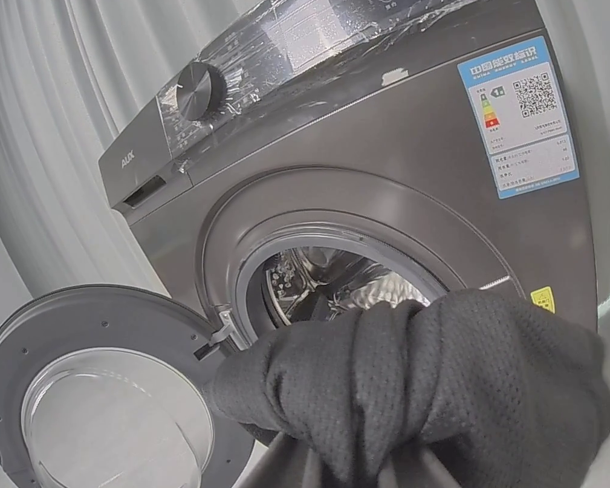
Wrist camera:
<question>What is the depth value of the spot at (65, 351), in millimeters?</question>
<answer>Roughly 379 mm.</answer>
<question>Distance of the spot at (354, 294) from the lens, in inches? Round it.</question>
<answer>29 in, roughly.</answer>
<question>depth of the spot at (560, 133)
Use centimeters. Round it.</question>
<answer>Roughly 18 cm from the viewpoint.</answer>
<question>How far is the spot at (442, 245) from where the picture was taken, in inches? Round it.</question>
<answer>I'd estimate 11 in.</answer>
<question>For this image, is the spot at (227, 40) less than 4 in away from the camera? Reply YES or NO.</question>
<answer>NO</answer>
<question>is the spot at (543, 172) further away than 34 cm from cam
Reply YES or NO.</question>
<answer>NO</answer>
